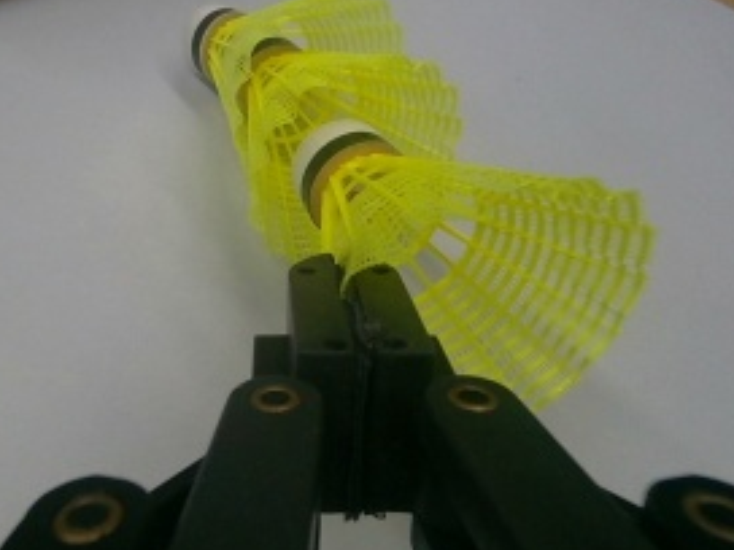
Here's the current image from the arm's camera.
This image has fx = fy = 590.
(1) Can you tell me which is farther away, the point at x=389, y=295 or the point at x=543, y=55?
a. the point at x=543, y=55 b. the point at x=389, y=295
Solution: a.
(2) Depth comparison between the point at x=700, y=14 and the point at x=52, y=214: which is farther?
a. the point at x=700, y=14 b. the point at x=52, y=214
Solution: a.
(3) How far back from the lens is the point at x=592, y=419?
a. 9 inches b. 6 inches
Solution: b.
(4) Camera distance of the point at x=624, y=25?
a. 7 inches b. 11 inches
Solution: b.
